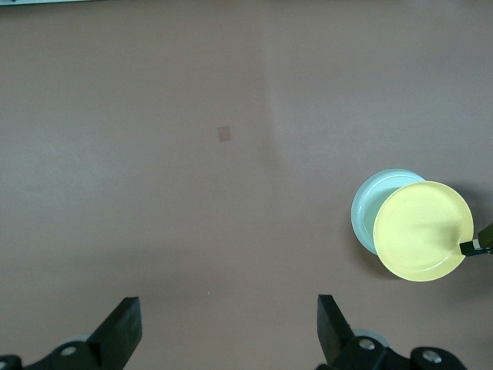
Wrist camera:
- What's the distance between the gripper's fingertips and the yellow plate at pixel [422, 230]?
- 45.0 centimeters
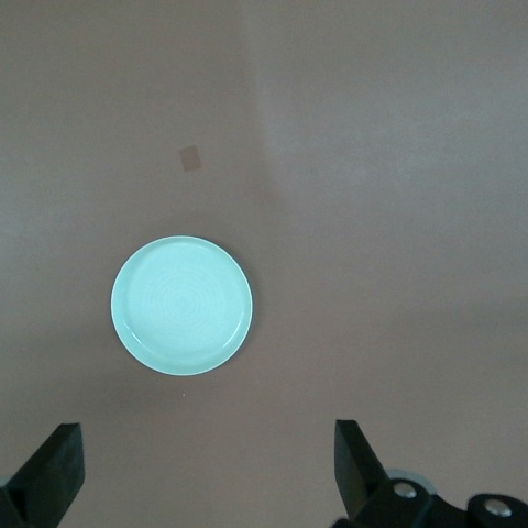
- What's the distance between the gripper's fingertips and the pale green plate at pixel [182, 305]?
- 41.3 centimeters
